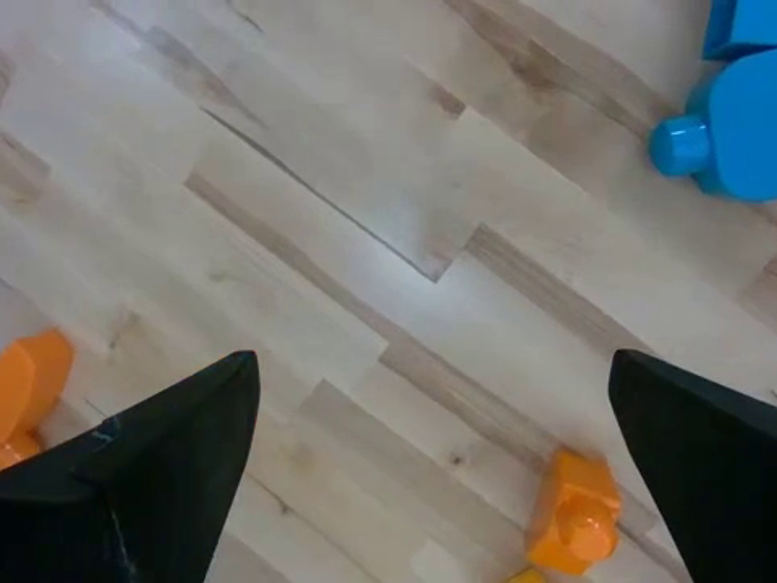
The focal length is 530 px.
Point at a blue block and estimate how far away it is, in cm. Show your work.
Pixel: (735, 143)
Edges: (723, 72), (735, 198)
Span in the image = √((735 − 723)² + (198 − 72)²) = 127 px
Physical span ≈ 5.5 cm
Depth = focal length × physical span / span in the image = 530 × 5.5 / 127 = 23.0 cm
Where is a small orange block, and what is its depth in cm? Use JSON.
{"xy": [570, 535], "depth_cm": 25.6}
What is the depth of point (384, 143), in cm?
28.8
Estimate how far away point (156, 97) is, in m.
0.31
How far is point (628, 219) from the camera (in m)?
0.27
